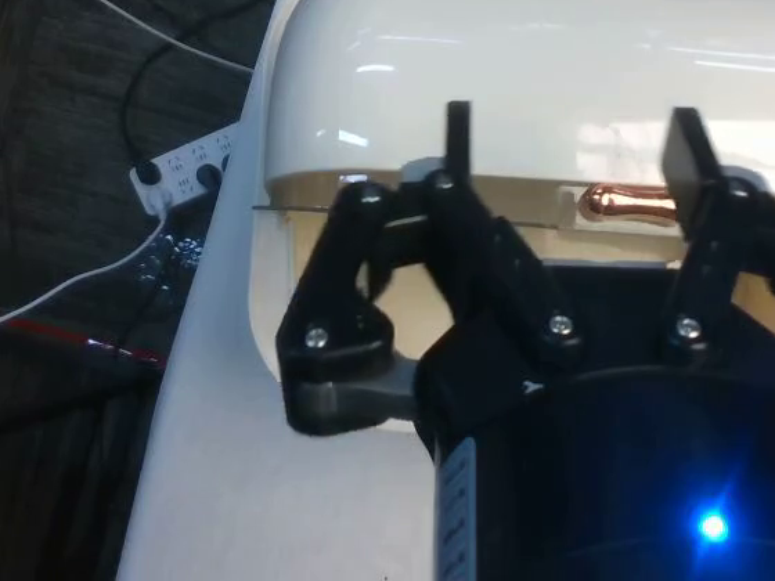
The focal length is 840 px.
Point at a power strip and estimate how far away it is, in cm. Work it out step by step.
Position in the image: (180, 165)
Opposite edges: (181, 147), (203, 193)
Size in pixels = √((203 − 181)² + (193 − 147)²) = 51 px
True size ≈ 8.5 cm
Distance = focal length × true size / size in pixels = 840 × 8.5 / 51 = 140.0 cm
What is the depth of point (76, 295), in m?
1.410
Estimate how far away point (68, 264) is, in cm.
141.2
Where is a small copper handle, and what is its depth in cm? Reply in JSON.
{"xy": [606, 201], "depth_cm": 33.5}
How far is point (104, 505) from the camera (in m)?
1.348
